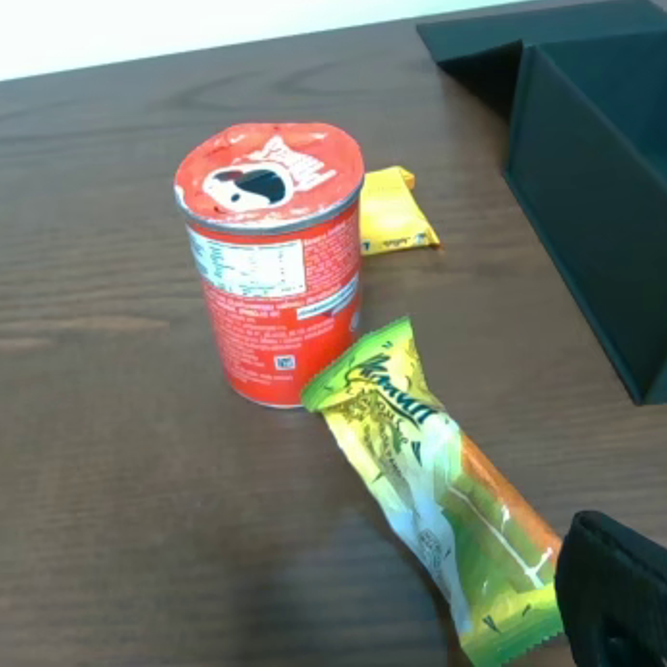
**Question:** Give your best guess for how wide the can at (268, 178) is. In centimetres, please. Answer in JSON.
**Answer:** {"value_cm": 6.1}

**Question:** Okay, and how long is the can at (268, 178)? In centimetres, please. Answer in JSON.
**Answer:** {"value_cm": 11.8}

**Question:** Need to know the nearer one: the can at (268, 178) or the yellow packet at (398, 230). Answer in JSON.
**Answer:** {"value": "can"}

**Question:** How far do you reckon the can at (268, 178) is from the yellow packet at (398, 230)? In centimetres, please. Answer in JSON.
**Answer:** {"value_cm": 13.2}

